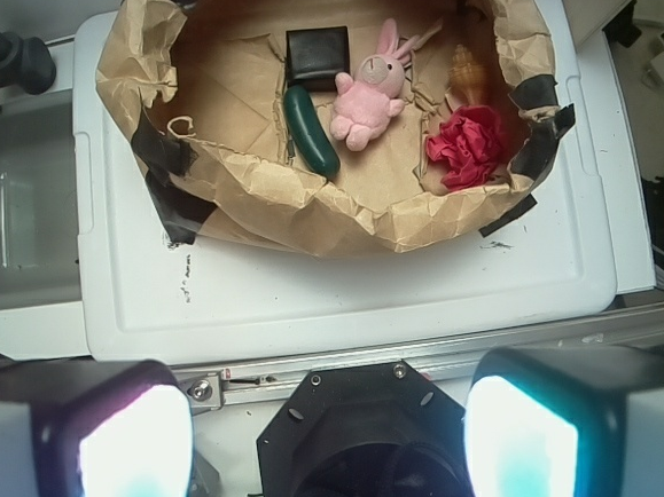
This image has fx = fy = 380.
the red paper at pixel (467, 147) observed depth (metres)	0.275
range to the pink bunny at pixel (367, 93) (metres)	0.285
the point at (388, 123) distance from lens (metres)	0.300
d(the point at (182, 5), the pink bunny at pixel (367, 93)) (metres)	0.139
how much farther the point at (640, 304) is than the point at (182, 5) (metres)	0.095
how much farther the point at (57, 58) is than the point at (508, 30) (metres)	0.119
